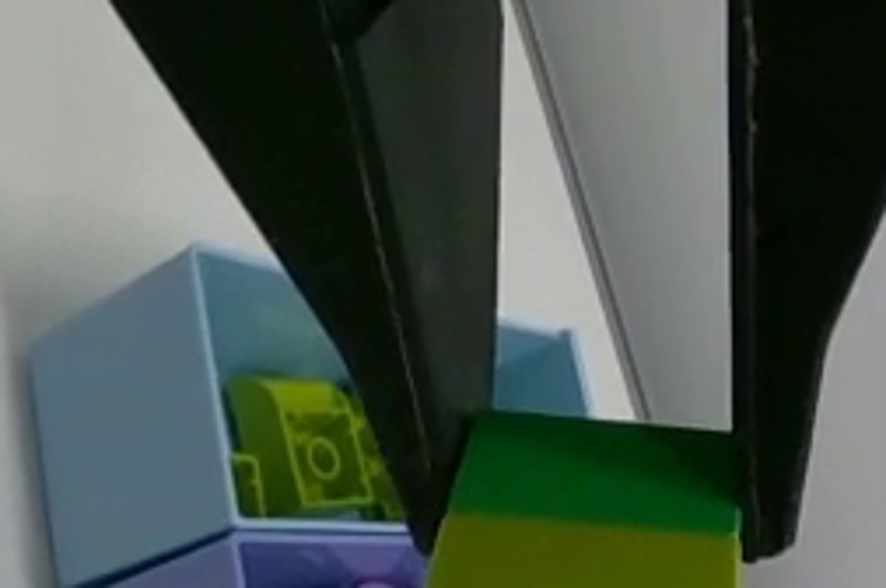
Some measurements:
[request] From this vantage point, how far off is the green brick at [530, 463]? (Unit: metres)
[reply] The depth is 0.155m.
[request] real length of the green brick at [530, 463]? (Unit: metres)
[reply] Somewhere around 0.031m.
